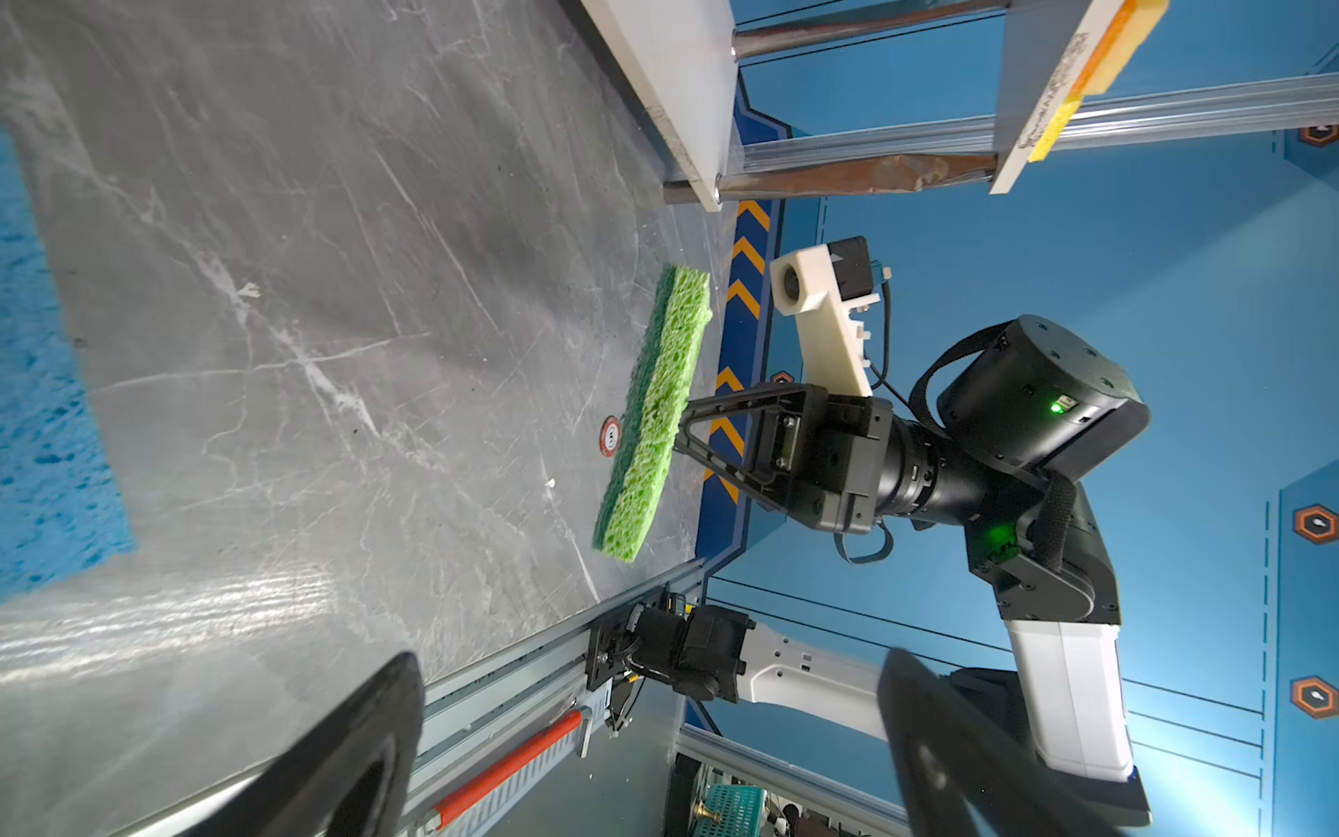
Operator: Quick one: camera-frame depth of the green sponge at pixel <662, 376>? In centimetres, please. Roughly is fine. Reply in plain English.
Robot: Measured from the camera, the green sponge at pixel <662, 376> is 19 centimetres away.
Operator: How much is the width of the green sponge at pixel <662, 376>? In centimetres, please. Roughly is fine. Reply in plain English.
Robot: Side to side, the width of the green sponge at pixel <662, 376> is about 2 centimetres.
